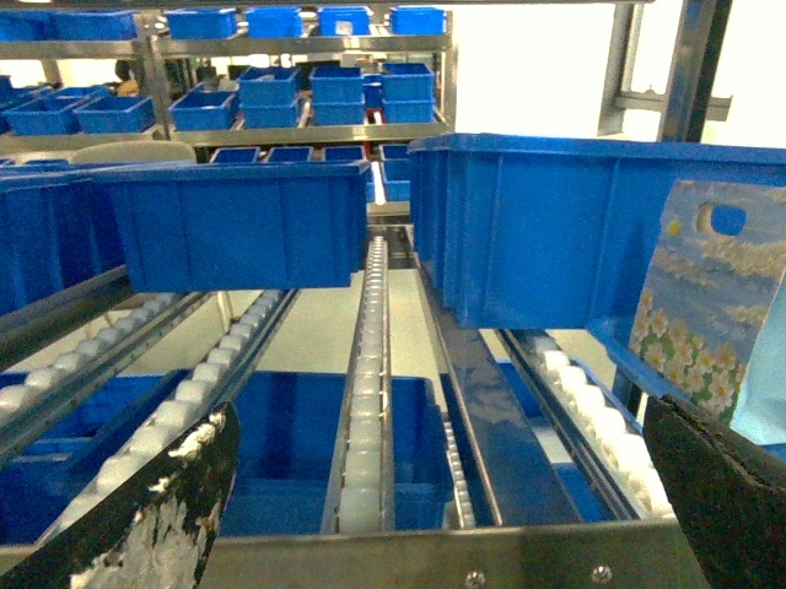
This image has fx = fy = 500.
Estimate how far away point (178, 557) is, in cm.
7.8
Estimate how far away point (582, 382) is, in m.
0.407
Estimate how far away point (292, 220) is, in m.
0.662
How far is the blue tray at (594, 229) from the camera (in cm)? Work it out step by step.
True size ≈ 15.7 cm
Edges: (591, 319), (598, 140)
Size in the image = √((598 − 591)² + (319 − 140)²) = 179 px
Distance from the camera = focal length × true size ÷ size in the image = 500 × 15.7 ÷ 179 = 43.9 cm
